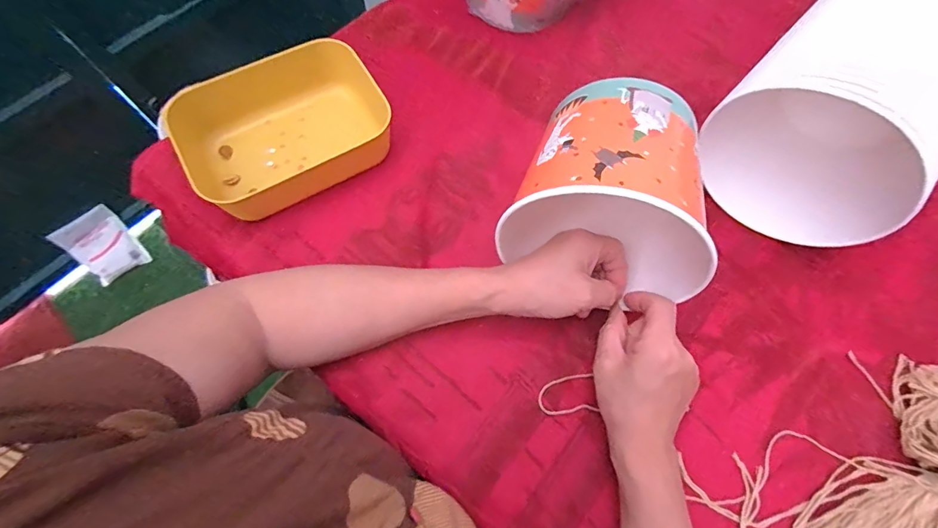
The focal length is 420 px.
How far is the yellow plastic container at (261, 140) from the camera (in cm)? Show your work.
Opposite edges: (183, 171), (375, 81)
True size ≈ 21.4 cm
Size in the image = √((375 - 183)² + (171 - 81)²) = 212 px
Distance = focal length · true size / size in the image = 420 · 21.4 / 212 = 42.4 cm
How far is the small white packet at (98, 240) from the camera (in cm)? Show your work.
Opposite edges: (46, 237), (152, 260)
True size ≈ 31.4 cm
Size in the image = √((152 - 46)² + (260 - 237)²) = 108 px
Distance = focal length · true size / size in the image = 420 · 31.4 / 108 = 122.1 cm
